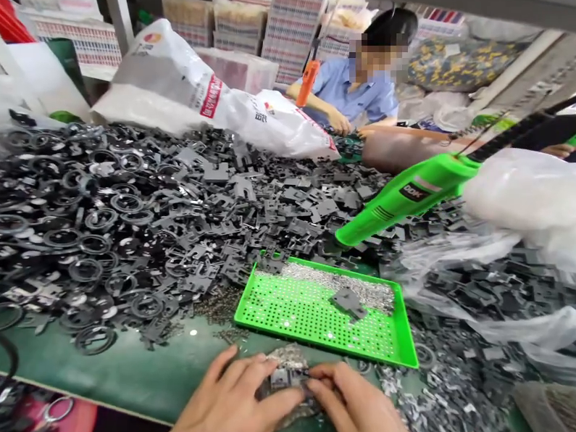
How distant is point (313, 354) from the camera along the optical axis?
1.065 feet

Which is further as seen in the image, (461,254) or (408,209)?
(461,254)

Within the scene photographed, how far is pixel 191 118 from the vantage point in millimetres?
482

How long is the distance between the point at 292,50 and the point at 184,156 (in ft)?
13.941

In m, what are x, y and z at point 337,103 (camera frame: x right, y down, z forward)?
(0.229, -0.711, 1.116)

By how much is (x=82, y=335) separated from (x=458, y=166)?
0.445 m

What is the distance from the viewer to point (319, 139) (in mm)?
682

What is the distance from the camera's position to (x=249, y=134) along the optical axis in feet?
1.794

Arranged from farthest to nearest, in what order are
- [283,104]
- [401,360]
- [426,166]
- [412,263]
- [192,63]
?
1. [283,104]
2. [192,63]
3. [412,263]
4. [401,360]
5. [426,166]

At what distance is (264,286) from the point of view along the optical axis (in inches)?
14.67

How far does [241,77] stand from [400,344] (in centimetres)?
228.8

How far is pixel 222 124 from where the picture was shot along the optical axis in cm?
50.6

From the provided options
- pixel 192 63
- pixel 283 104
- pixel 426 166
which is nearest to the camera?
pixel 426 166

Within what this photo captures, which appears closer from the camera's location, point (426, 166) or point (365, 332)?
point (426, 166)

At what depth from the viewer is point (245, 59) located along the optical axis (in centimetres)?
164.5

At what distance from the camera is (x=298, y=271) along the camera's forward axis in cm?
40.5

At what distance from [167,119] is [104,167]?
25.9 centimetres

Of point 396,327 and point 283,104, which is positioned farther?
point 283,104

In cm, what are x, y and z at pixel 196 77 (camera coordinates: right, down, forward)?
(-21.1, -42.2, 49.2)

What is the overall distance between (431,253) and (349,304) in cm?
18.9

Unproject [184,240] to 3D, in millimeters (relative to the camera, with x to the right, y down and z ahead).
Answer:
(-157, 48, 328)

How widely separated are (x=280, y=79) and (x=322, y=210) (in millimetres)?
4637

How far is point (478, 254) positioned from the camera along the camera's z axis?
1.367ft
